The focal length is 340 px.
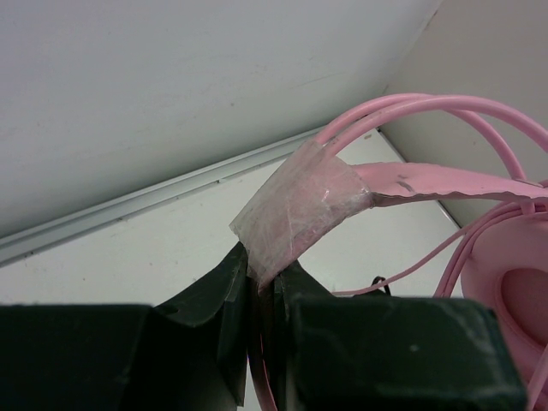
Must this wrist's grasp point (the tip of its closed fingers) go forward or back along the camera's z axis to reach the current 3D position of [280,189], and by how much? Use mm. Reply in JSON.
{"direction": "back", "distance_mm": 30}

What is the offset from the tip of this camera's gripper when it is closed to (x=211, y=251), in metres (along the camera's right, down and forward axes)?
(-0.117, 0.062, 0.491)

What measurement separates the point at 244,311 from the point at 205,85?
522mm

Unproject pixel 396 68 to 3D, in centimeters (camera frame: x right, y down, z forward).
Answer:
(31.8, -37.2, 87.6)

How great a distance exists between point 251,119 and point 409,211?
1.467ft

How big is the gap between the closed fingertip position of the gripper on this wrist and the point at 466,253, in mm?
111

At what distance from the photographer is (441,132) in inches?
33.34

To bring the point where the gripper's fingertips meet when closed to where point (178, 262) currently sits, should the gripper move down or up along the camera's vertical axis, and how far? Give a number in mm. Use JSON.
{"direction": "down", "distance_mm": 80}

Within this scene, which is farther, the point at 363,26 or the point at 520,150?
the point at 520,150

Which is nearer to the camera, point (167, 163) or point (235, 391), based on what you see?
point (235, 391)

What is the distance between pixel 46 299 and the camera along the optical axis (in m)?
0.528

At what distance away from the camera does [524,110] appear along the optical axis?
68.3cm

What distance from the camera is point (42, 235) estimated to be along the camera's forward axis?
581 mm

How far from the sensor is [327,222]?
0.346 feet

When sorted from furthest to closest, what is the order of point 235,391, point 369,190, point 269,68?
point 269,68 > point 369,190 > point 235,391

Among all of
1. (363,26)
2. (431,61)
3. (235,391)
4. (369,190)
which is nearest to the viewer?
(235,391)

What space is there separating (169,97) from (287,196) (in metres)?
0.485

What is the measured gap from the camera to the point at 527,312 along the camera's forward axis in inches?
6.63

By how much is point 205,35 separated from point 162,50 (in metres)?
0.065

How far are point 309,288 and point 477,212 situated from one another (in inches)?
35.92

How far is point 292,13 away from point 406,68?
44.1 centimetres

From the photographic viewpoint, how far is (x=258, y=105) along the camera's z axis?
2.248ft

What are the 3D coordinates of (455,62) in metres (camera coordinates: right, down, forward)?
(0.404, -0.332, 0.747)

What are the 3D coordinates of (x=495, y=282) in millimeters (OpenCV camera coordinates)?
(114, 38, 172)

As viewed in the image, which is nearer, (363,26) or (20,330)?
(20,330)

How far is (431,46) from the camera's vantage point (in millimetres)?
772

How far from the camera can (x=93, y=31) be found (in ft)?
1.254
